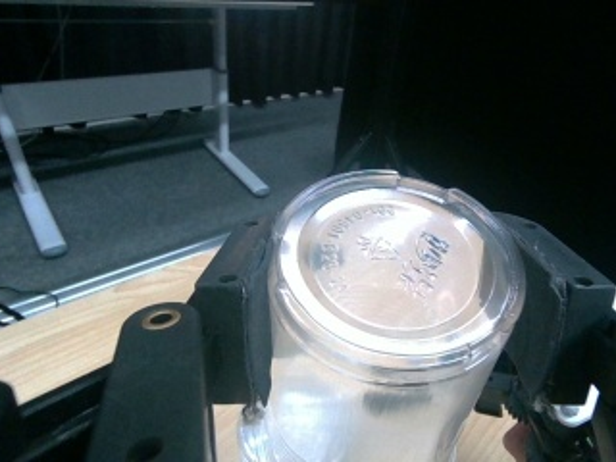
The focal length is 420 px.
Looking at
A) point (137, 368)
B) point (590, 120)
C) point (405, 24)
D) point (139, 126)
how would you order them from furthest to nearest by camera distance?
point (139, 126) > point (405, 24) > point (590, 120) > point (137, 368)

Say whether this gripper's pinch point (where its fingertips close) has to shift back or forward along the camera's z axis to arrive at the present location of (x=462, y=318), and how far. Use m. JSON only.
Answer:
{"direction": "back", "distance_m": 0.034}

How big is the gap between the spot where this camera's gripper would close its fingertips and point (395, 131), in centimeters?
148.2

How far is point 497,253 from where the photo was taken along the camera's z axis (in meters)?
0.086

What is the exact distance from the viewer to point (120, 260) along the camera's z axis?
134.5 cm

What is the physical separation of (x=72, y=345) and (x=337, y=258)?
0.409 meters

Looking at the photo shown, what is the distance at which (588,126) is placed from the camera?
2.964 ft

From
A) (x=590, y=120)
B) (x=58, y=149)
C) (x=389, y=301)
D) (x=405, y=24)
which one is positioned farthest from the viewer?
(x=58, y=149)

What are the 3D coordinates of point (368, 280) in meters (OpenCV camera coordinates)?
(0.013, 0.010, 0.085)

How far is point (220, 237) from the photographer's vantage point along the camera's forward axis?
4.880 feet

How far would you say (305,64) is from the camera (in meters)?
2.526

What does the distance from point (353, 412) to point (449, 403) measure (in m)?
0.019

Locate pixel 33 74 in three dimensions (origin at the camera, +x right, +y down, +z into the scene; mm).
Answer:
(-980, -565, 1579)

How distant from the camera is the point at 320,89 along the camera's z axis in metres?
2.725

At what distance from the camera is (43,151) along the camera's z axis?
1791 millimetres

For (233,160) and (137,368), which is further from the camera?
(233,160)

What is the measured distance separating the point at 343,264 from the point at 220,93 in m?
1.787

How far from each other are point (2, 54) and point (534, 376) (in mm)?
1887

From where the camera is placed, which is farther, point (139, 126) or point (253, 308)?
point (139, 126)

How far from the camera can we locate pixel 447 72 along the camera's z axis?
124.0 cm

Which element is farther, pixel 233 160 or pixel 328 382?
pixel 233 160

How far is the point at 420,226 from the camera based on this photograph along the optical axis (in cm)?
9.4

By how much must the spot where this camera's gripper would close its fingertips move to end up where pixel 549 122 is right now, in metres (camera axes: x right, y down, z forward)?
(0.579, -0.277, 0.869)

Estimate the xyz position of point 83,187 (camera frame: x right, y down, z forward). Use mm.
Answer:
(-838, -163, 1641)

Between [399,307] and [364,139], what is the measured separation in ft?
5.309

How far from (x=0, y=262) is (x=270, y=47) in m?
1.649

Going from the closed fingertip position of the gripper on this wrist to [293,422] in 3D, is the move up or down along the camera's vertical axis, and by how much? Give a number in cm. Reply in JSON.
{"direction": "down", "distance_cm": 3.6}
